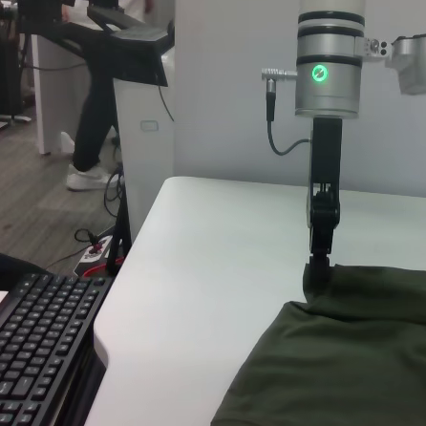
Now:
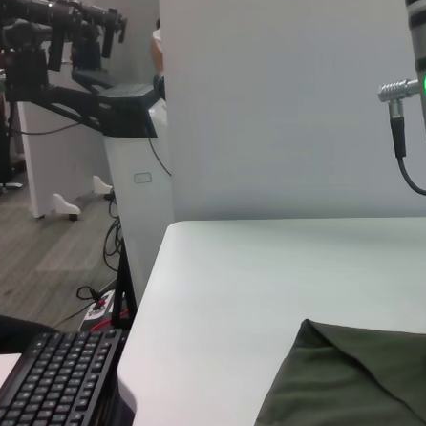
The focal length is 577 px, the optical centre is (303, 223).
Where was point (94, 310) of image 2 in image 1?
[90, 254]
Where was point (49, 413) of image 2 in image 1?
[28, 354]
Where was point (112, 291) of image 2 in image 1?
[109, 237]
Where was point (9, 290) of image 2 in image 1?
[8, 224]
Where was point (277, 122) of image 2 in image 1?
[286, 84]
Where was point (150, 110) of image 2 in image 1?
[163, 56]
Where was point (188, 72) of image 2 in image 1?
[200, 22]
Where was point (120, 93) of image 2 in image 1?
[134, 35]
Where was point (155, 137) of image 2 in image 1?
[165, 85]
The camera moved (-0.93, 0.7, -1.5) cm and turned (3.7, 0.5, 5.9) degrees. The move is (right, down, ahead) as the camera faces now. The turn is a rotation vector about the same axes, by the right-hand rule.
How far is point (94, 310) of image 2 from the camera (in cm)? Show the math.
Same point in image 1: (90, 254)
Lens distortion: small
Corrected for the turn = (90, 254) rotated by (-3.7, -0.5, -5.9) degrees = (89, 314)
Disparity in x = 89 − 94 = -5 px, too small to triangulate
Depth by eye ≈ 174.7 cm
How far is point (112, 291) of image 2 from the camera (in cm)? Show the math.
Same point in image 1: (109, 237)
Lens distortion: small
Corrected for the turn = (109, 237) rotated by (-3.7, -0.5, -5.9) degrees = (107, 295)
Disparity in x = 107 − 112 = -5 px, too small to triangulate
Depth by eye ≈ 185.6 cm
